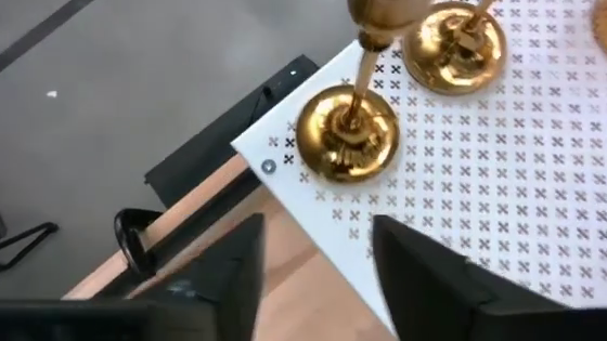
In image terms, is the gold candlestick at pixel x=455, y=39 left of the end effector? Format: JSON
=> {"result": false}
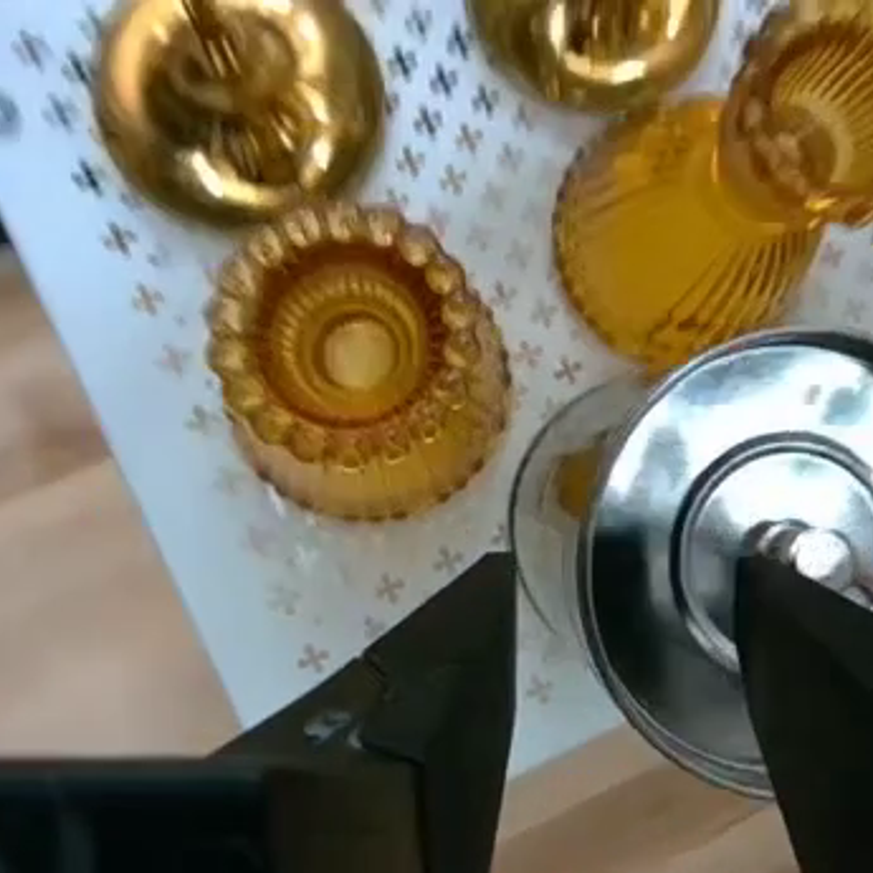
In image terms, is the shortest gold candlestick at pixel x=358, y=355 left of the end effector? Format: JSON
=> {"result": true}
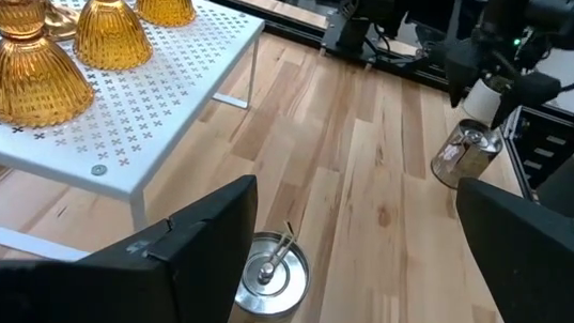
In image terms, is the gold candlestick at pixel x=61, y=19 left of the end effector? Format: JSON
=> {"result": true}
